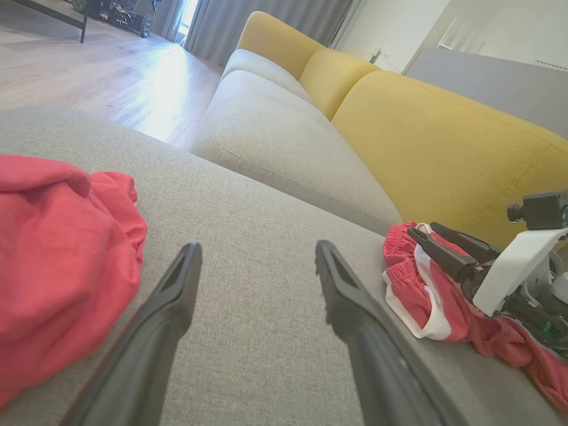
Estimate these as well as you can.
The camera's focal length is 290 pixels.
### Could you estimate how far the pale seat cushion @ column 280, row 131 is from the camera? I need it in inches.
Roughly 30.0 in.

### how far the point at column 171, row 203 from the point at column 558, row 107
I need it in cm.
Approximately 119.3 cm.

